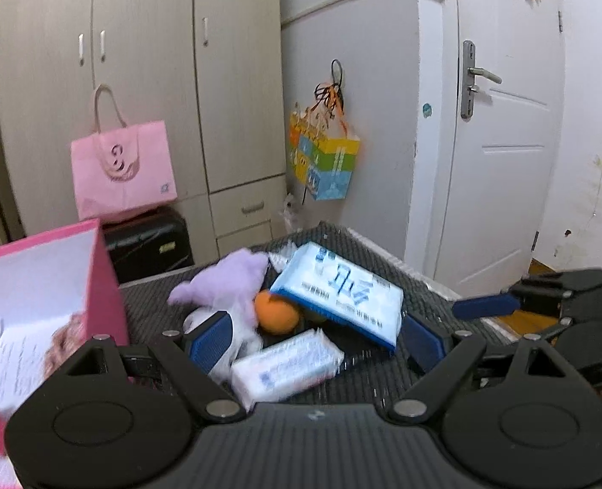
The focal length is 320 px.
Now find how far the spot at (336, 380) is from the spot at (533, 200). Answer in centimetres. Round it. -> About 133 cm, straight-line.
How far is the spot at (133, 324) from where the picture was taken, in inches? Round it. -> That's 12 in.
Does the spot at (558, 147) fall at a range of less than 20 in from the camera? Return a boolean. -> False
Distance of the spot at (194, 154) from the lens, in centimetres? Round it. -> Its depth is about 105 cm.
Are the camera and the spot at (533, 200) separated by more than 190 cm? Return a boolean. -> False
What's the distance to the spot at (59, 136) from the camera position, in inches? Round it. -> 29 in or so.
